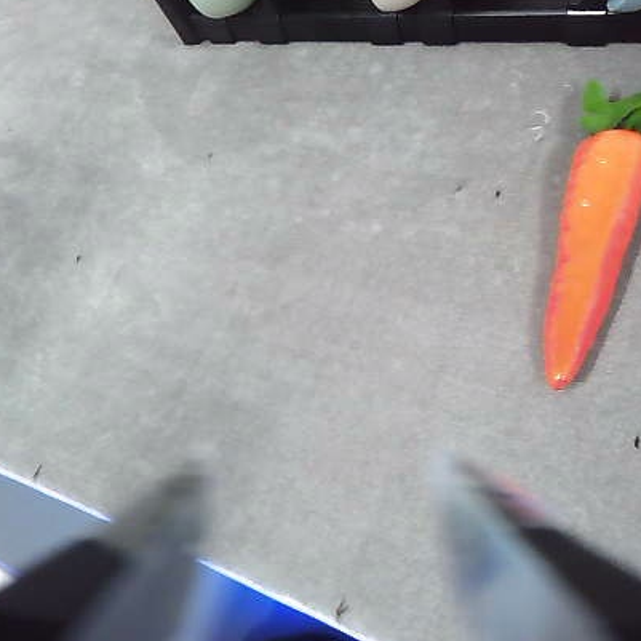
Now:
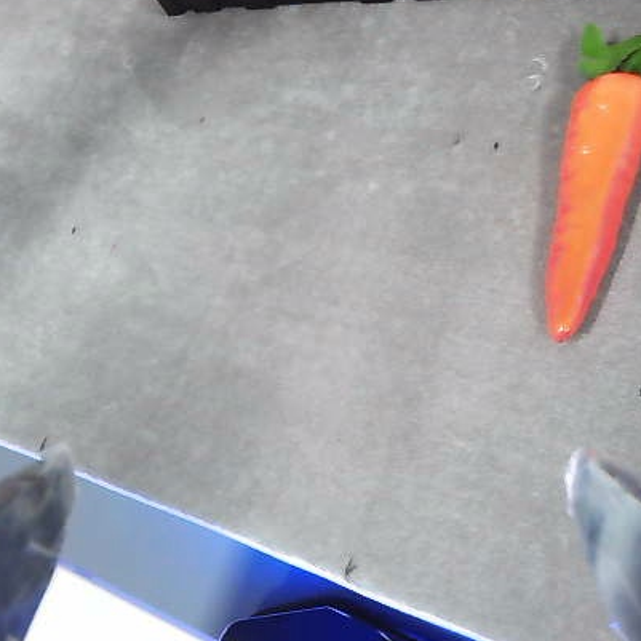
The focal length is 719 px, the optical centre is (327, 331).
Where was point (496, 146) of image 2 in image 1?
[497, 194]
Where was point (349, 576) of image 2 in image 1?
[340, 617]
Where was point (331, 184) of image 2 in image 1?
[335, 224]
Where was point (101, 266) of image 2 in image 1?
[104, 295]
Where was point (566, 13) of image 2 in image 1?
[569, 68]
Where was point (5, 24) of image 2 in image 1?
[19, 53]
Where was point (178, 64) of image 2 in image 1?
[188, 100]
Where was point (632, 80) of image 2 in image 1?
[632, 137]
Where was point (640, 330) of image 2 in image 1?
[635, 380]
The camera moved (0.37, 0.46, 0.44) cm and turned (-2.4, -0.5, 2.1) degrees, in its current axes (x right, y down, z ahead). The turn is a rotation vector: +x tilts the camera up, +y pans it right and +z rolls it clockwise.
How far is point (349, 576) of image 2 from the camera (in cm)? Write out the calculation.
Match in image 1: (340, 617)
Lens distortion: small
Corrected for the turn = (340, 617) rotated by (2.4, 0.5, -2.1) degrees = (356, 582)
Parallax in x = 356 − 349 = 7 px, too small to triangulate
Estimated depth ≈ 35.8 cm
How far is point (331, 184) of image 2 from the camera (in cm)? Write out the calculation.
Match in image 1: (335, 224)
Lens distortion: small
Corrected for the turn = (335, 224) rotated by (2.4, 0.5, -2.1) degrees = (337, 193)
Parallax in y = 193 − 184 = 9 px, too small to triangulate
Estimated depth ≈ 45.1 cm
